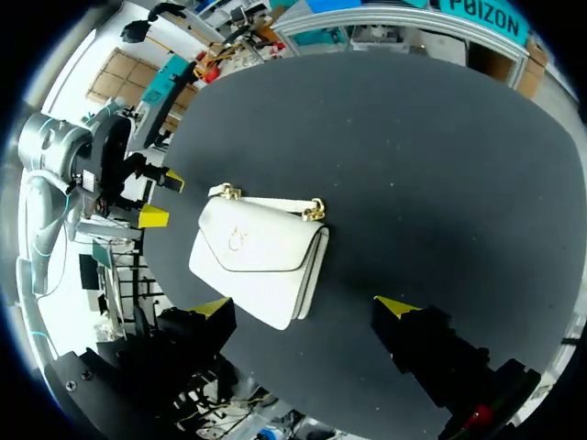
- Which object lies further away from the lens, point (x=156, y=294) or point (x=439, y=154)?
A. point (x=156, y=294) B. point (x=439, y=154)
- A
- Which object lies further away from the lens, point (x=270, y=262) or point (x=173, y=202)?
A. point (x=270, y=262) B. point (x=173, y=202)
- B
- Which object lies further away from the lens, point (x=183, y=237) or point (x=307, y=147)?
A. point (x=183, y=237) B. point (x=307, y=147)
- A
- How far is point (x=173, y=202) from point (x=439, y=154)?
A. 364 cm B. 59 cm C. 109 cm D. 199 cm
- B
